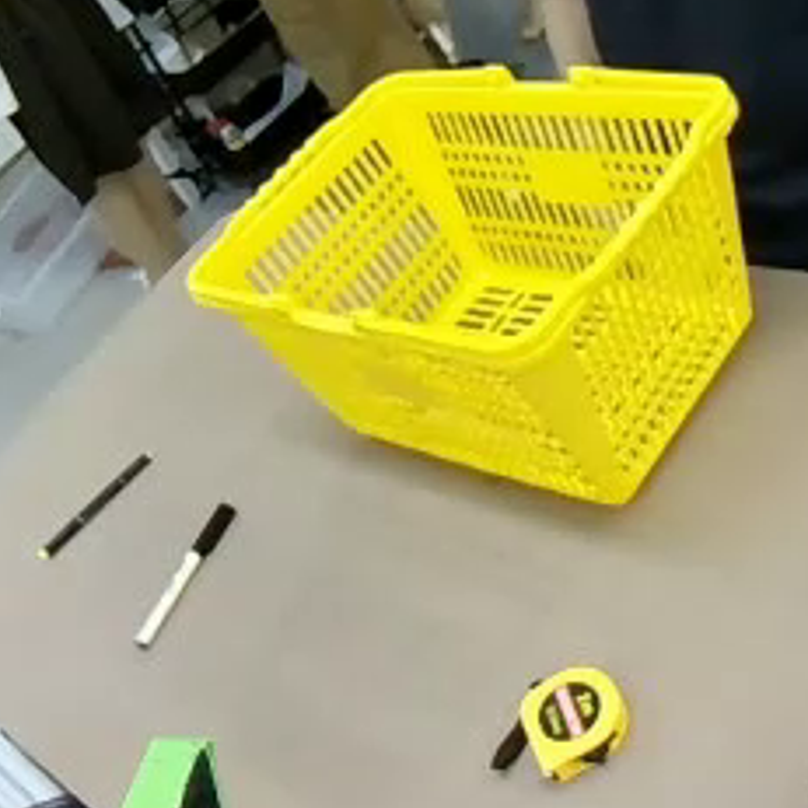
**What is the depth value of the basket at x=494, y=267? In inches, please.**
approx. 41.8 inches

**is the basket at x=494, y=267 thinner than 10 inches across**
no

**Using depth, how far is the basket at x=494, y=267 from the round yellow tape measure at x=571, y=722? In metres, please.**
approx. 0.461 metres

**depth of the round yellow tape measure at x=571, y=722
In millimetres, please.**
approx. 705 millimetres

